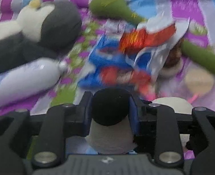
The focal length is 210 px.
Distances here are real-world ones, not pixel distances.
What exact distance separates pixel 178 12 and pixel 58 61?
0.314m

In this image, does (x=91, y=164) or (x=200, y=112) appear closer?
(x=91, y=164)

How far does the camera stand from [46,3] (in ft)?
1.492

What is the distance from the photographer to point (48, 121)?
0.085 metres

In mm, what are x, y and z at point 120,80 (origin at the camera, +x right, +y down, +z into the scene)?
(21, -10, 340)

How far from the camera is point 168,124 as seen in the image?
0.082 metres

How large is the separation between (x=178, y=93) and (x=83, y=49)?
0.777 ft

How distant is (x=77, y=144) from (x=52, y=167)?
24.2 centimetres

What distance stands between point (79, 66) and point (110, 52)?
9.1 cm

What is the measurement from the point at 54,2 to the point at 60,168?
1.547 feet

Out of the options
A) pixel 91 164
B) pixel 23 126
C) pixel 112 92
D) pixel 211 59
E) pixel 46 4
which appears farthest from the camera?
pixel 46 4

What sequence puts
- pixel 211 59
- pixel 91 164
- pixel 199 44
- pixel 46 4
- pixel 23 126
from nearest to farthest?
1. pixel 91 164
2. pixel 23 126
3. pixel 211 59
4. pixel 199 44
5. pixel 46 4

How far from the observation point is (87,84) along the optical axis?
1.211ft

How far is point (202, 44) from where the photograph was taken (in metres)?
0.394

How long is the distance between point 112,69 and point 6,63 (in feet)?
0.744

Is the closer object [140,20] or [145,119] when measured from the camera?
[145,119]

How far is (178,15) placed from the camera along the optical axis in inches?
18.78

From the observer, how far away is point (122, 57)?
0.356 metres

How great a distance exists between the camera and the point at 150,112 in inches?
4.02

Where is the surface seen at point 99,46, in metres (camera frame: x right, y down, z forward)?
(-0.014, -0.073, 0.377)

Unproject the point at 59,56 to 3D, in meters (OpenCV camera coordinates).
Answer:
(-0.106, -0.067, 0.456)

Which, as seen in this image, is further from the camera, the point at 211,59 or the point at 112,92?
the point at 211,59

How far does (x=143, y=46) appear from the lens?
0.333 m
